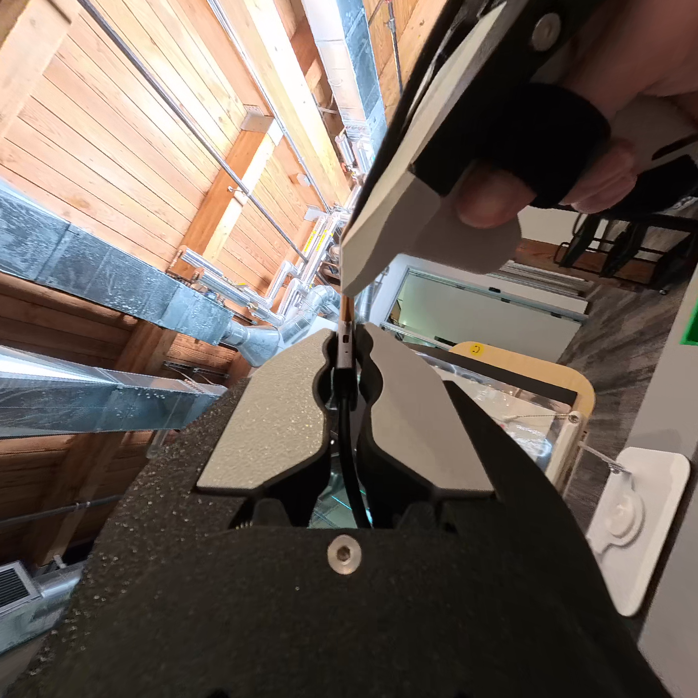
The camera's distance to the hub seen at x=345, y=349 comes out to 0.12 metres.
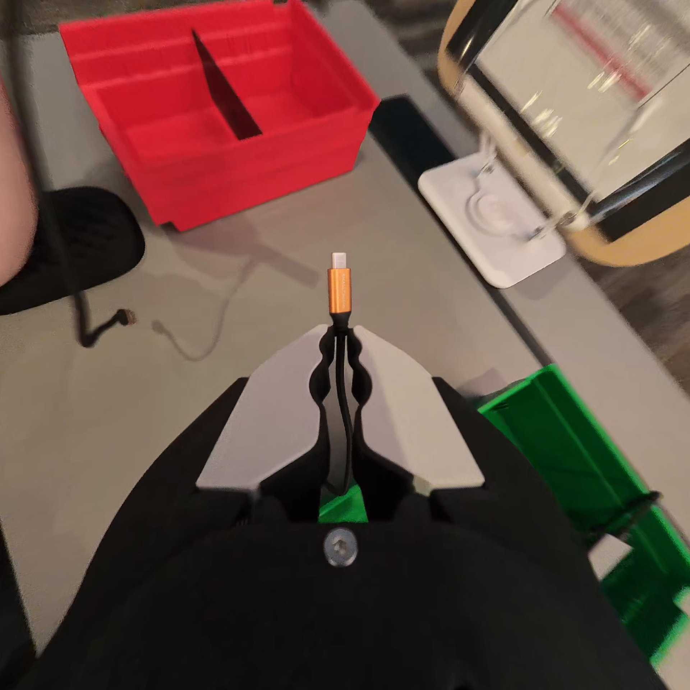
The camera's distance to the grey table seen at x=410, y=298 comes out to 0.39 metres.
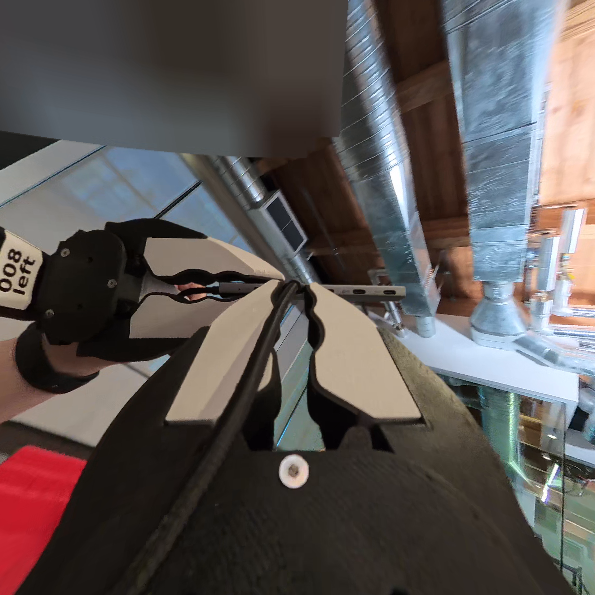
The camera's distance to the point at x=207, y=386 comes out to 0.07 metres.
